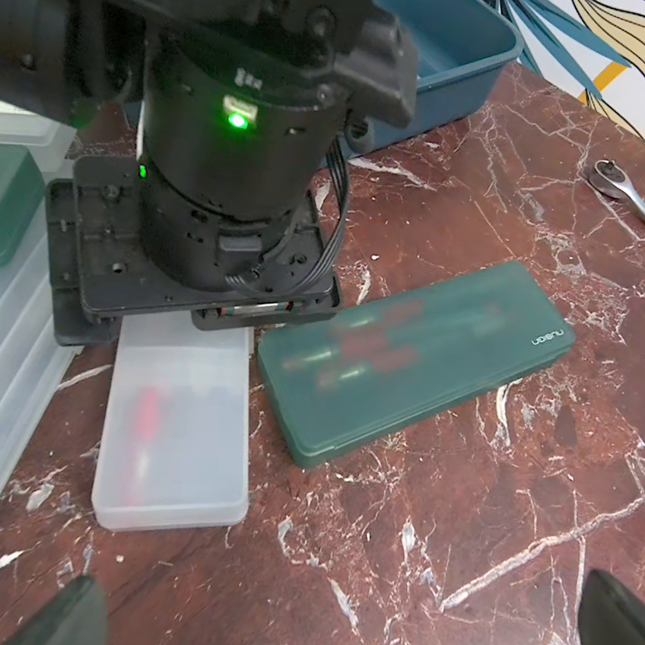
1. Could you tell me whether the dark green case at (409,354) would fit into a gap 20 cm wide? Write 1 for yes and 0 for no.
1
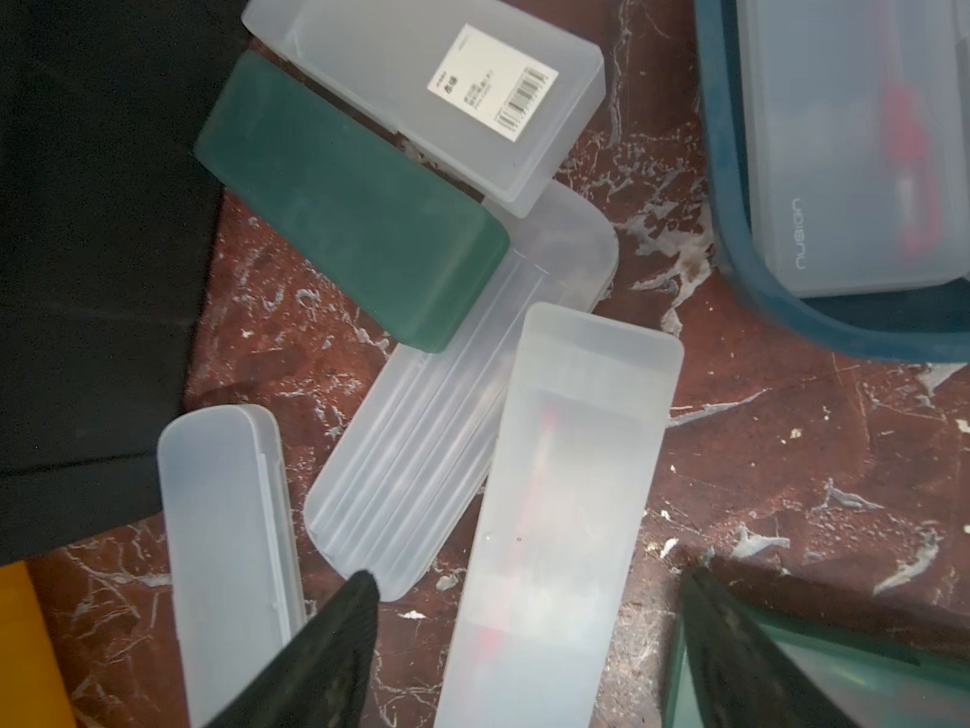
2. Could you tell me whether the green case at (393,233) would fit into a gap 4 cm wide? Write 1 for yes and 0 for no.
0
